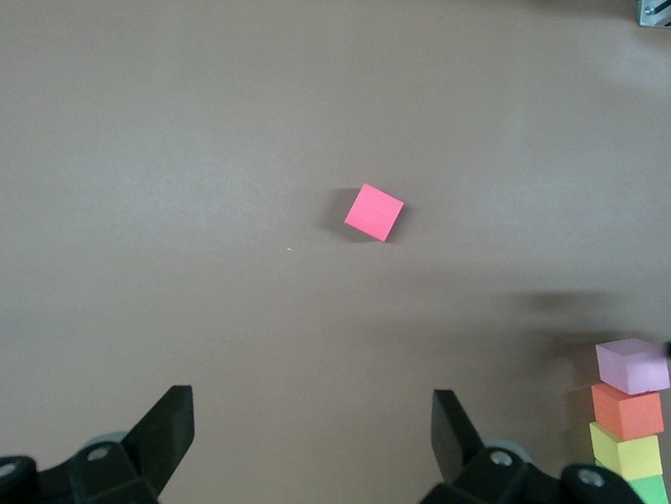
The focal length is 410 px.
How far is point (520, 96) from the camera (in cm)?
60.3
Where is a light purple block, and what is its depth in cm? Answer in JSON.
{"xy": [631, 364], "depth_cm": 57.9}
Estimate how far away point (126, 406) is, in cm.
61.9
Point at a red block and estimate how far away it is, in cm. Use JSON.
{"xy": [627, 414], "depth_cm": 59.4}
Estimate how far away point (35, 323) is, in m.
0.604
